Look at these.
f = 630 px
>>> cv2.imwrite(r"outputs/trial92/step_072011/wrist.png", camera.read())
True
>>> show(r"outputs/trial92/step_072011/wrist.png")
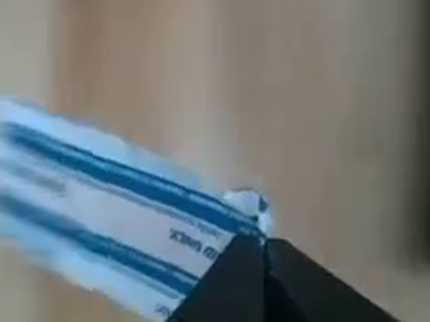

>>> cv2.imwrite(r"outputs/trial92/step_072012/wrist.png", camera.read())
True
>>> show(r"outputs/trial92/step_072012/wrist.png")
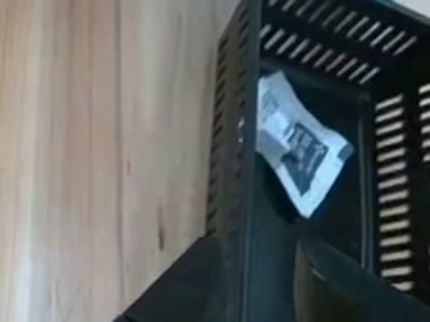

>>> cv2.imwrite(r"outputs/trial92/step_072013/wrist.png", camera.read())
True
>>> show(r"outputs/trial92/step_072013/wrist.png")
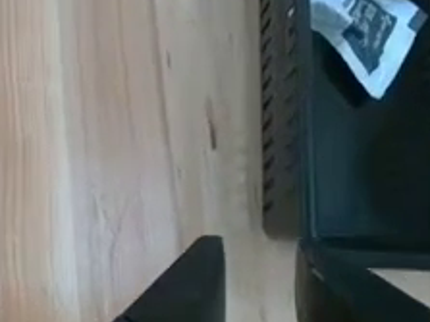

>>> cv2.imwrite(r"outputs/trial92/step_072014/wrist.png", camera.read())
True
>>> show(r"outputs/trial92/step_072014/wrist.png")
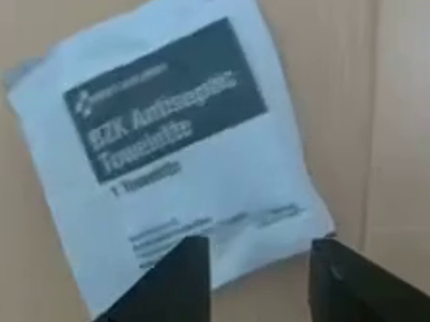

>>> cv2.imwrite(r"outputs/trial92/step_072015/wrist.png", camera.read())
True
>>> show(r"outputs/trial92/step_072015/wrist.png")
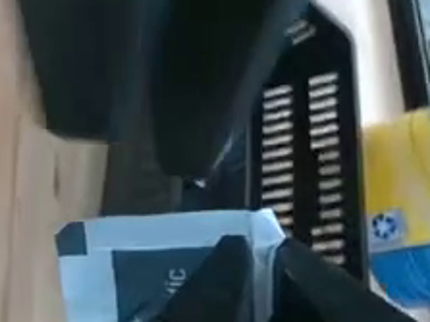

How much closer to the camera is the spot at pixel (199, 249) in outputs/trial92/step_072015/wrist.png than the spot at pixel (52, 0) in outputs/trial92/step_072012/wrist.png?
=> 13.9 cm
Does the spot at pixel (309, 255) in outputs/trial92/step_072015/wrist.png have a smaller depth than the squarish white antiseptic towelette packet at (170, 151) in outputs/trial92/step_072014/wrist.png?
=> Yes
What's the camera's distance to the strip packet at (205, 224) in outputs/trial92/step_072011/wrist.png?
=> Approximately 12.1 cm
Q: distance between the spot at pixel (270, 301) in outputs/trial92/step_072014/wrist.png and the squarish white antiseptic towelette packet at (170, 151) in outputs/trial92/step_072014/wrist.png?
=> Approximately 3.5 cm
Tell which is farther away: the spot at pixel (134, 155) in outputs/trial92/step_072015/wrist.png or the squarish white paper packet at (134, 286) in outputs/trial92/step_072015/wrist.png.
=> The spot at pixel (134, 155) in outputs/trial92/step_072015/wrist.png
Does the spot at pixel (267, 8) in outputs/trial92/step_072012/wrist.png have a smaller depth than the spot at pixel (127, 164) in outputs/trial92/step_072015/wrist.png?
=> No
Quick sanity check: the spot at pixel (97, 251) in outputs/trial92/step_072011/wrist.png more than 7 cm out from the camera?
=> Yes
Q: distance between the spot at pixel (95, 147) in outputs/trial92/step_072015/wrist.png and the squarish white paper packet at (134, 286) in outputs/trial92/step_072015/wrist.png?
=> Approximately 12.7 cm
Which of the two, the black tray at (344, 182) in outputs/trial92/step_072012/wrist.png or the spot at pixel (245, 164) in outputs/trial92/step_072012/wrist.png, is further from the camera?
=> The black tray at (344, 182) in outputs/trial92/step_072012/wrist.png
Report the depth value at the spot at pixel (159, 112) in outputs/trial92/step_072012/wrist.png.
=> Approximately 25.8 cm
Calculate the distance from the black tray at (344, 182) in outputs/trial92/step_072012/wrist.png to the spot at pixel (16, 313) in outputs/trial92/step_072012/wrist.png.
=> Approximately 15.9 cm
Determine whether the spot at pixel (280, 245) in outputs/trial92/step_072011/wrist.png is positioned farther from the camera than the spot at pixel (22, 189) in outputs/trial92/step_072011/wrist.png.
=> No
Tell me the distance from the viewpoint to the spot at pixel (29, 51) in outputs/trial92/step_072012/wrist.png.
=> Approximately 23.8 cm
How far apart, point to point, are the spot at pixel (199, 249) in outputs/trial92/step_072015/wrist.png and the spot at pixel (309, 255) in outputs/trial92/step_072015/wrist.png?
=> Approximately 2.1 cm
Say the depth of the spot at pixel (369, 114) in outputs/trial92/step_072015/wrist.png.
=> Approximately 42.9 cm
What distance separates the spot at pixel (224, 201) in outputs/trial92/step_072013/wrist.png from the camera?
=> Approximately 21.1 cm
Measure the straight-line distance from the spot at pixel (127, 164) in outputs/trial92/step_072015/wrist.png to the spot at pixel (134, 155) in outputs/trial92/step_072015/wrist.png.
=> Approximately 0.4 cm
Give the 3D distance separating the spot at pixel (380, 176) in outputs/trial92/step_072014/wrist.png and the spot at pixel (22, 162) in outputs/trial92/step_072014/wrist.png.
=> Approximately 7.0 cm
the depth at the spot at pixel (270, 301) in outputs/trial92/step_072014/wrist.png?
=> Approximately 12.0 cm
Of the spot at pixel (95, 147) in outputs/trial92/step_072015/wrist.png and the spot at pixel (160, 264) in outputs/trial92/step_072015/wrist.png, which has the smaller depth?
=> The spot at pixel (160, 264) in outputs/trial92/step_072015/wrist.png
